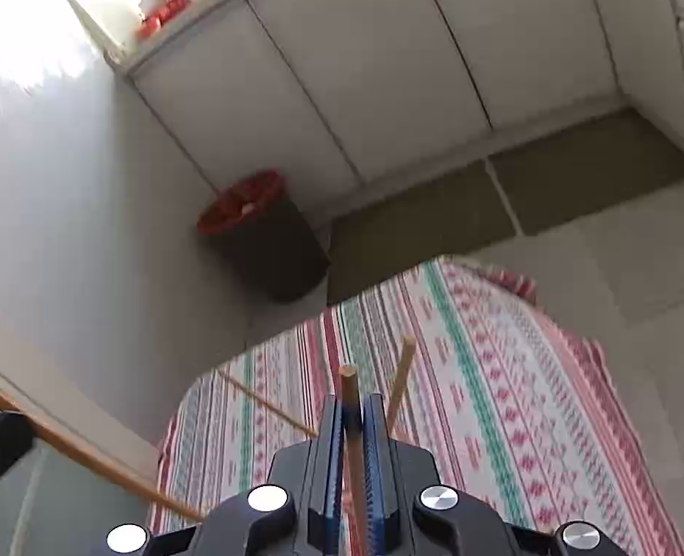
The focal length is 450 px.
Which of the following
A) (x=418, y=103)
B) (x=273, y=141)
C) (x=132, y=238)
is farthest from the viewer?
(x=273, y=141)

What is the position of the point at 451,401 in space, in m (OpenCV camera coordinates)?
(0.117, 0.132, 0.466)

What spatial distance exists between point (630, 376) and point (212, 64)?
1153 millimetres

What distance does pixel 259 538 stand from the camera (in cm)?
6.8

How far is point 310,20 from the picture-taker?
973mm

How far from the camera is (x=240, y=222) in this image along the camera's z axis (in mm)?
1037

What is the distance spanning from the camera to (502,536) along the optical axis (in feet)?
0.20

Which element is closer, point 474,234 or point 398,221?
point 474,234

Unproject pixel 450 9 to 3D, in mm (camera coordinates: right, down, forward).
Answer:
(256, -651, 937)

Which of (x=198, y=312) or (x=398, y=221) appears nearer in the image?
(x=198, y=312)

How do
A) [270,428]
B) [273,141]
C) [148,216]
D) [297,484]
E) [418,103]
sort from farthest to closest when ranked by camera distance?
[273,141] > [418,103] > [148,216] > [270,428] > [297,484]

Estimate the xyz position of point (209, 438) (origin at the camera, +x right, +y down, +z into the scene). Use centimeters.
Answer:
(-19.5, 23.3, 61.4)

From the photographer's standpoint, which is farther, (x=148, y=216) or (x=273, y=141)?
(x=273, y=141)

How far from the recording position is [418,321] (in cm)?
56.7

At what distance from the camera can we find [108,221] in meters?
0.87

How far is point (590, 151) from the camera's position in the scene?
1.04 metres

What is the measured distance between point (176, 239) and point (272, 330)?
1.123 ft

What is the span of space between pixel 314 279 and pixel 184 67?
2.210ft

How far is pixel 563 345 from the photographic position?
443 millimetres

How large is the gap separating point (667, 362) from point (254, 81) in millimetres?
1105

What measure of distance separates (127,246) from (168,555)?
0.95m

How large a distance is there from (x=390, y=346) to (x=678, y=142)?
910 millimetres

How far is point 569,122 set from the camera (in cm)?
111.4
